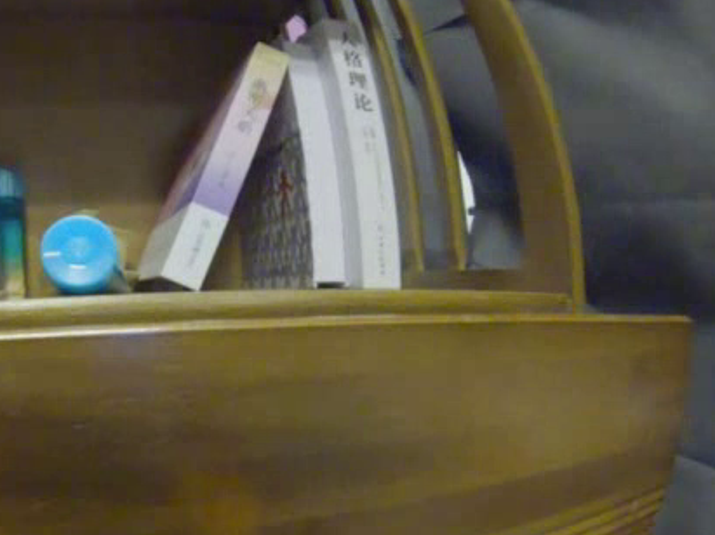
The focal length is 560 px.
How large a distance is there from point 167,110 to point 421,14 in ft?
2.40

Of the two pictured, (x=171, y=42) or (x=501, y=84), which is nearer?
(x=501, y=84)

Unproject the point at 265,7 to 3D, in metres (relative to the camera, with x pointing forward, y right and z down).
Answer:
(0.567, -0.060, -0.336)

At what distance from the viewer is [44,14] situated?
485 mm

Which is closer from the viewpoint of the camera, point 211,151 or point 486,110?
point 211,151

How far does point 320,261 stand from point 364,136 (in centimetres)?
12.0

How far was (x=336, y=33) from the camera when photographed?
1.443 ft

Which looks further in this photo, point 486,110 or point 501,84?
point 486,110

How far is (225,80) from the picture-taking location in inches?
22.86

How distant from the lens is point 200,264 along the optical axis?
0.38 meters

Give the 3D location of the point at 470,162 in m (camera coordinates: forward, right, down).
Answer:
(1.005, 0.226, -0.222)

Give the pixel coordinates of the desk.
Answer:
(73, 303)

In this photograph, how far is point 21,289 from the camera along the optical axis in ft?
1.44

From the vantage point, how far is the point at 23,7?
0.46m

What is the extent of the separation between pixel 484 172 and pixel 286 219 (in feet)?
2.03

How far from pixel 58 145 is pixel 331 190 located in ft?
0.90

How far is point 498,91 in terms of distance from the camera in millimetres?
341

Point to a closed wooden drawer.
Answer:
(73, 478)

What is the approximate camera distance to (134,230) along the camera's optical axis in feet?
1.69
